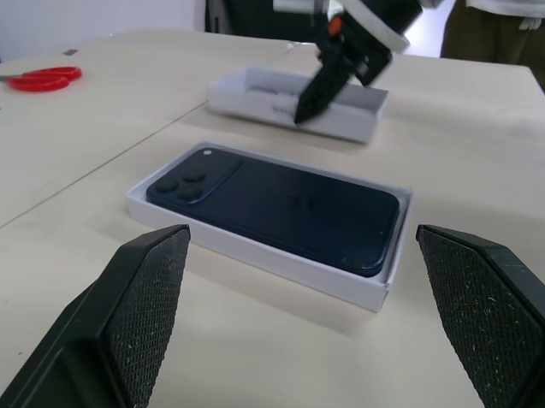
<question>Let me know the depth of the shallow white box at (x=257, y=257). Answer in a sentence.</question>
<answer>That's 19.5 cm.</answer>
<question>Estimate how far from the lens the surface at (x=307, y=256) is. Answer in a sentence.</question>
<answer>The camera is 18.4 cm from the surface at (x=307, y=256).</answer>
<question>what is distance of the surface at (x=97, y=150) to the camera
Answer in a sentence.</question>
<answer>The depth is 31.8 cm.</answer>
<question>which is deeper the surface at (x=229, y=100) or the surface at (x=119, y=292)
Tell me briefly.</question>
<answer>Looks like the surface at (x=229, y=100).</answer>
